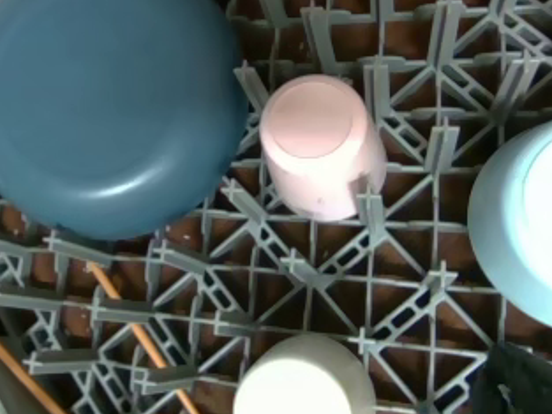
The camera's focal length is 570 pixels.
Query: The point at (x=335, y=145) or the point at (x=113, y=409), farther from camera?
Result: The point at (x=113, y=409).
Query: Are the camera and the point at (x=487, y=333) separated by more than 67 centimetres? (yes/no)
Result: No.
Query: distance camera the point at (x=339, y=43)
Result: 42.8 centimetres.
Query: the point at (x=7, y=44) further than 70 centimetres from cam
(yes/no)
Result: No.
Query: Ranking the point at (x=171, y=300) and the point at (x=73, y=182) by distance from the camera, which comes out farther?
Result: The point at (x=171, y=300).
